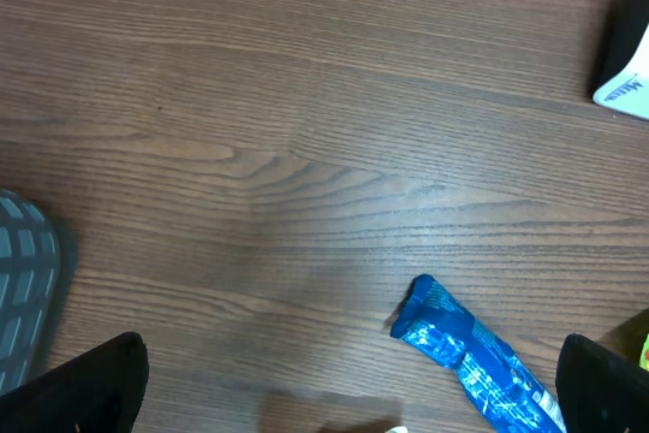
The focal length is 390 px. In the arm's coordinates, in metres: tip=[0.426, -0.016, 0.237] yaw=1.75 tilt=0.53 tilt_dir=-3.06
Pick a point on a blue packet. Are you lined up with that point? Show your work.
Blue packet: at (435, 325)
Going straight down, the gripper lands at: (329, 277)
Offset right in the image ≈ 0.083 m
Offset up in the image ≈ -0.033 m
Image right, in the arm's axes = (cos(yaw), sin(yaw)) = (cos(1.75), sin(1.75)) = (-0.178, 0.984)
Image up, in the arm's axes = (-sin(yaw), cos(yaw)) = (-0.984, -0.178)
Move = offset right × image right + offset up × image up = 0.083 × (-0.178, 0.984) + (-0.033) × (-0.984, -0.178) = (0.018, 0.088) m
Target = tip + move = (0.426, -0.016) + (0.018, 0.088) = (0.444, 0.072) m
Length of the move = √(0.018² + 0.088²) = 0.090 m
Lined up (within 0.02 m)? 0.090 ≥ 0.02, so no
